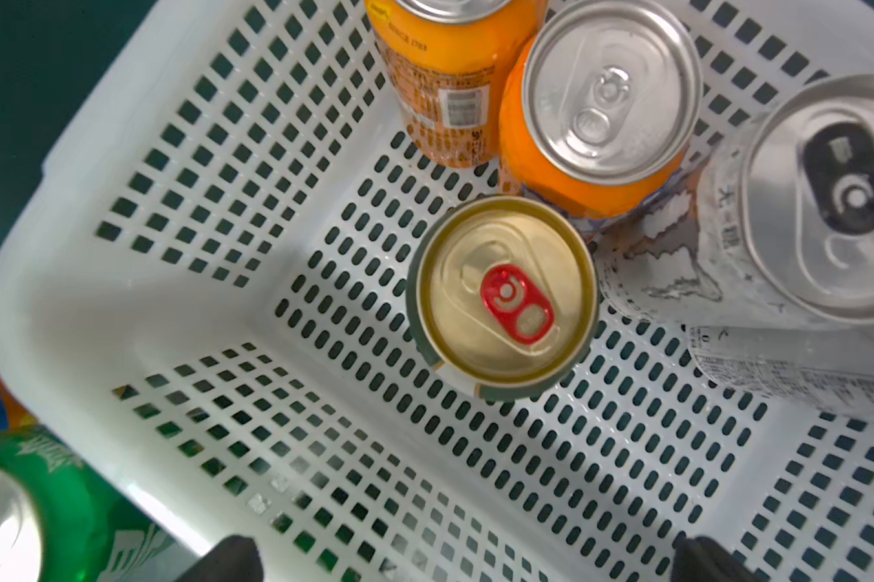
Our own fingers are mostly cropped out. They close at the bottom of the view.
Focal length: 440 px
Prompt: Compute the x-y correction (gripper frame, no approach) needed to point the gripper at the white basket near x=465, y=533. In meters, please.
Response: Right 0.003 meters, down 0.096 meters

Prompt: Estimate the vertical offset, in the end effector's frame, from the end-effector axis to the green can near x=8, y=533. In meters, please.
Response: Down 0.030 meters

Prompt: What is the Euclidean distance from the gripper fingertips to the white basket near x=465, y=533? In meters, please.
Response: About 0.127 meters

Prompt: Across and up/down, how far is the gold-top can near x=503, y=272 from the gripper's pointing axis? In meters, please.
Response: Right 0.013 meters, up 0.040 meters

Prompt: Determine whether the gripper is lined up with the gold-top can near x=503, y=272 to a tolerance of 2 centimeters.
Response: No

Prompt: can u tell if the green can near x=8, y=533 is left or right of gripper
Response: Left

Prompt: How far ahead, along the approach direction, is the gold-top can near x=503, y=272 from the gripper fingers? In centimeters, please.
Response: About 6.2 centimeters

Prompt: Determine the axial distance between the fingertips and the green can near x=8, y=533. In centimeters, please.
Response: About 3.0 centimeters

